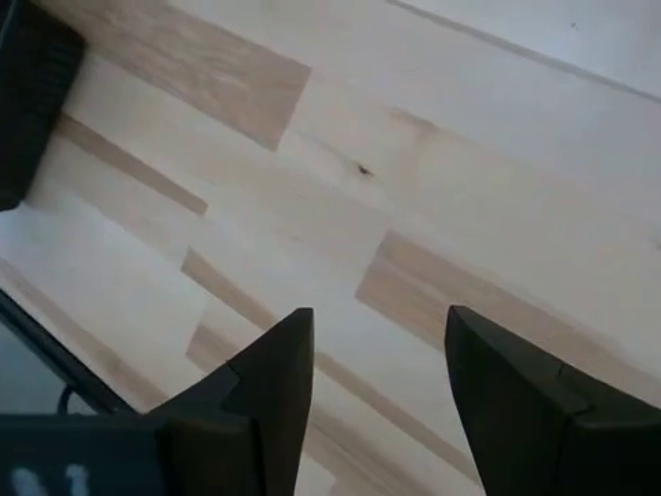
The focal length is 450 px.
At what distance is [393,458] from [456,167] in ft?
0.465

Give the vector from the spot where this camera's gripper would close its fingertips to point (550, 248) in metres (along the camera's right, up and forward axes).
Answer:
(0.079, 0.019, 0.075)

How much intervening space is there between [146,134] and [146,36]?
59 millimetres

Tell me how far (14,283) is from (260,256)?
8.96 inches

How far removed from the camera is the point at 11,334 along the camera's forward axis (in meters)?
0.345

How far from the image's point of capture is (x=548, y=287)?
0.607 ft

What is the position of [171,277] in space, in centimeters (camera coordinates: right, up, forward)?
(-9.7, -1.8, 27.3)

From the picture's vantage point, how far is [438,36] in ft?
0.656

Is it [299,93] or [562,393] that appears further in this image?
[299,93]

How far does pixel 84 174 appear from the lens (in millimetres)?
303

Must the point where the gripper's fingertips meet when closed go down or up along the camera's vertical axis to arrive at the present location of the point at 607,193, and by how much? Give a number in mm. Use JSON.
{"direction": "up", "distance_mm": 41}

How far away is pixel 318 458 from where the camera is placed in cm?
23.4

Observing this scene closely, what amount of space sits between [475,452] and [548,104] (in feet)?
0.492

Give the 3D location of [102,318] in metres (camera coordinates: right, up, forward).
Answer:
(-0.153, -0.048, 0.301)

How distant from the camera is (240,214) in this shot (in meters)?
0.250

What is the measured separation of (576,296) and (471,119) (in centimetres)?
8.7

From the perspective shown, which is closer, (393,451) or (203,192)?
(393,451)

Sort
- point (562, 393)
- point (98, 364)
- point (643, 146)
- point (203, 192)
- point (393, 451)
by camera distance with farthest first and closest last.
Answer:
point (98, 364)
point (203, 192)
point (393, 451)
point (643, 146)
point (562, 393)

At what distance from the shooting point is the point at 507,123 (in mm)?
189

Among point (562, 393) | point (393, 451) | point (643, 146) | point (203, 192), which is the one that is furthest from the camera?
point (203, 192)

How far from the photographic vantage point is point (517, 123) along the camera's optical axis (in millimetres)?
188

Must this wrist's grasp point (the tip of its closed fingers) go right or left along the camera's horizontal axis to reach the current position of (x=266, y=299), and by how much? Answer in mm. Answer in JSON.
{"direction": "left", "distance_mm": 47}

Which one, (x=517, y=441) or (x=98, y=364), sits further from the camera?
(x=98, y=364)

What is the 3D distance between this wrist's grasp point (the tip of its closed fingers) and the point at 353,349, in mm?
119

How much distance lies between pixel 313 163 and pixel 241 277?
7.5cm

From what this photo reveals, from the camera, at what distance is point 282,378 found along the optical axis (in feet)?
0.249

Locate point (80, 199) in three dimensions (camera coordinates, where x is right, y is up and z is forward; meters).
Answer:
(-0.171, 0.033, 0.306)
